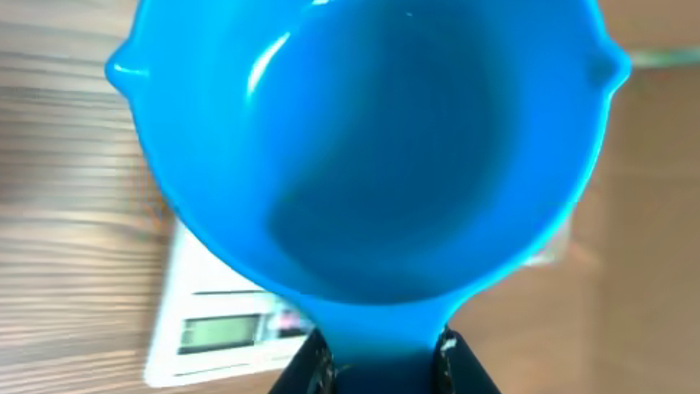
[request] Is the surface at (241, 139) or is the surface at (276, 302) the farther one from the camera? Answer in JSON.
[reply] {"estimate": "surface at (276, 302)"}
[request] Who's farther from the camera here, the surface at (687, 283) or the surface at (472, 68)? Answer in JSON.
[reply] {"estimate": "surface at (687, 283)"}
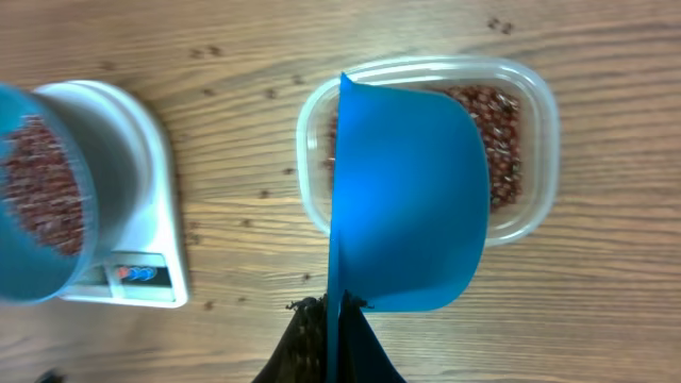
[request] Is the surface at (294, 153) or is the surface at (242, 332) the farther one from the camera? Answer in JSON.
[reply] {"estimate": "surface at (242, 332)"}
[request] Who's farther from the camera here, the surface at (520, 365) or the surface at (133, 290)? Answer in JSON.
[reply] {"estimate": "surface at (133, 290)"}
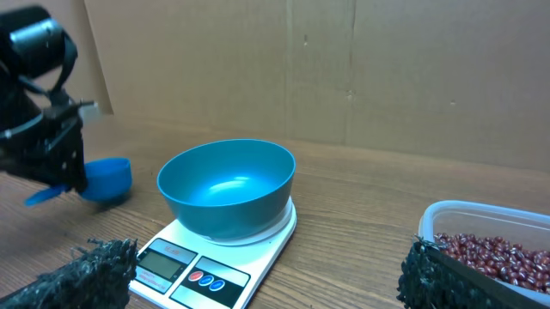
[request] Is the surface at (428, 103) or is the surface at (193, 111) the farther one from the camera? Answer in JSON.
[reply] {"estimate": "surface at (193, 111)"}
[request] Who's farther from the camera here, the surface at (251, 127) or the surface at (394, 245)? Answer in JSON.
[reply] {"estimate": "surface at (251, 127)"}
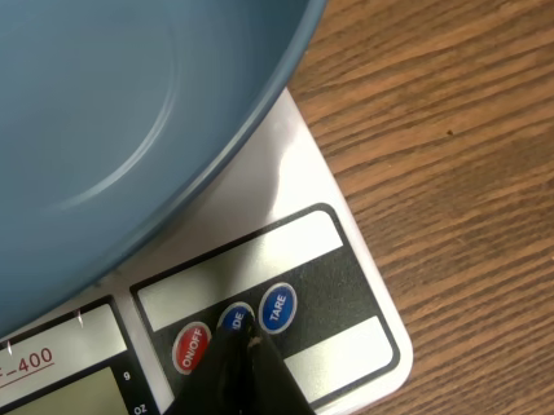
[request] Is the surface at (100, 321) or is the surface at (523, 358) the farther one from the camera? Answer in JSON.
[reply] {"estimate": "surface at (523, 358)"}
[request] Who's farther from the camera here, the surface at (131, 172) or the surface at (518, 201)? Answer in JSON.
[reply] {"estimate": "surface at (518, 201)"}
